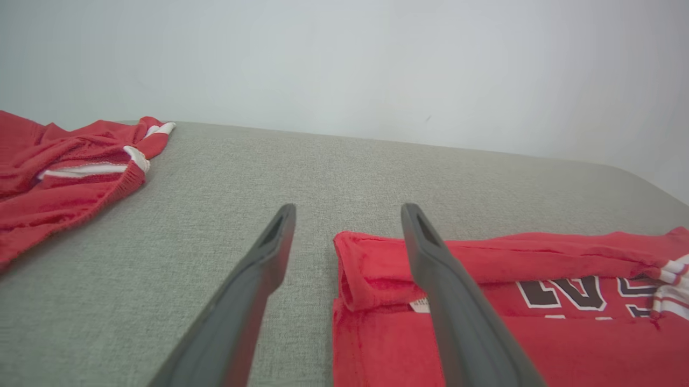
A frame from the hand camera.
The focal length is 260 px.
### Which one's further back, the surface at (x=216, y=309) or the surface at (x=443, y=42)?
the surface at (x=443, y=42)

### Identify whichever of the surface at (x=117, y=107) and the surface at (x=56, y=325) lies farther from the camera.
the surface at (x=117, y=107)

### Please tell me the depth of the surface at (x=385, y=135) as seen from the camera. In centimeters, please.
58.8 cm

